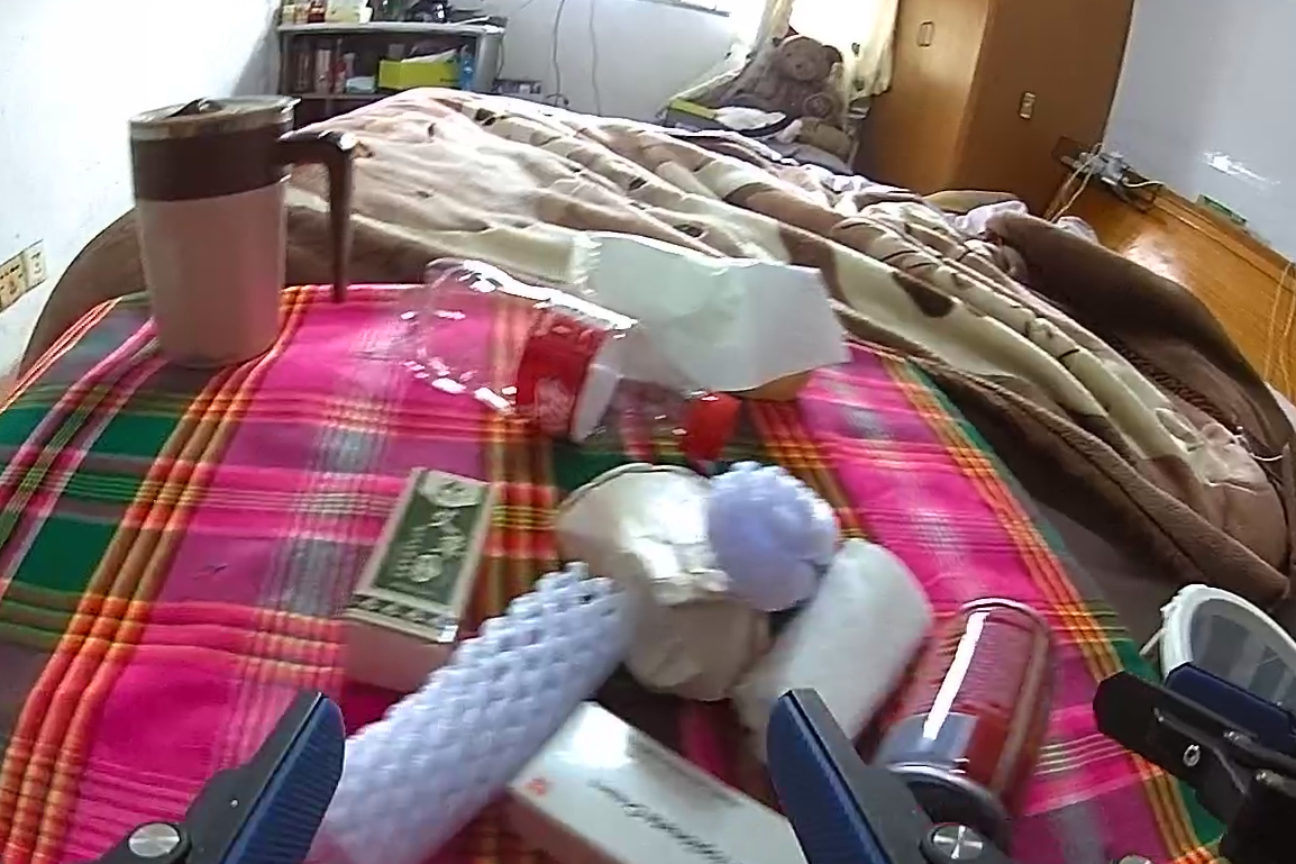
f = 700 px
Because of the green box at (423, 563), which side of the frame is the risky lane, left or right?
=> Left
Would swinging the camera right bring the brown-banded mug closer to the middle of the image?
=> No
If this photo were rotated 180 degrees, would the green box at (423, 563) end up right of centre?
=> Yes
To tow the brown-banded mug farther from the white roll, which way should the robot drag it, left or right?
=> Left
